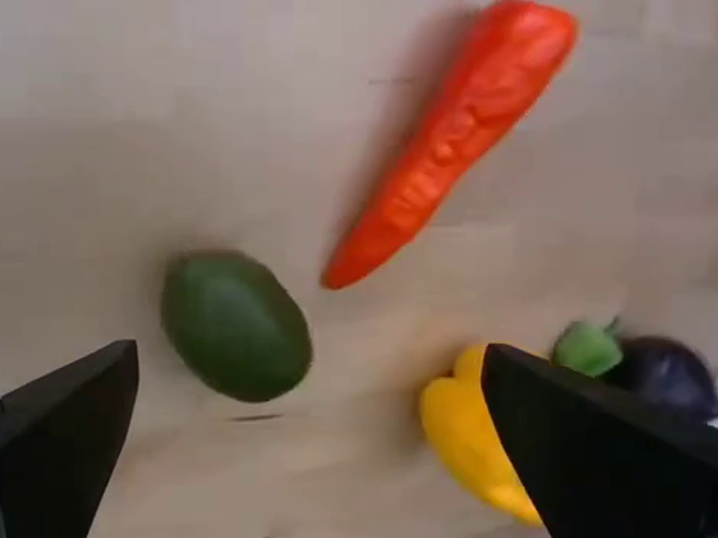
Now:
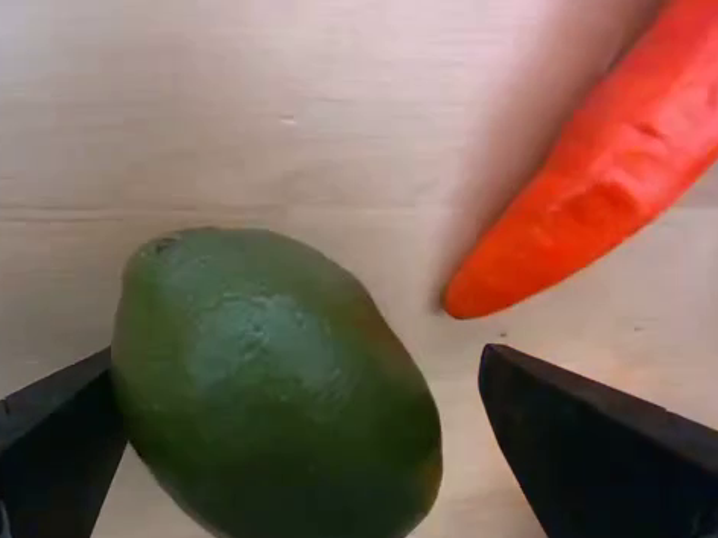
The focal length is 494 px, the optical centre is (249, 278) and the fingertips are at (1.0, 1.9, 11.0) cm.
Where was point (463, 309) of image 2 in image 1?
[333, 284]
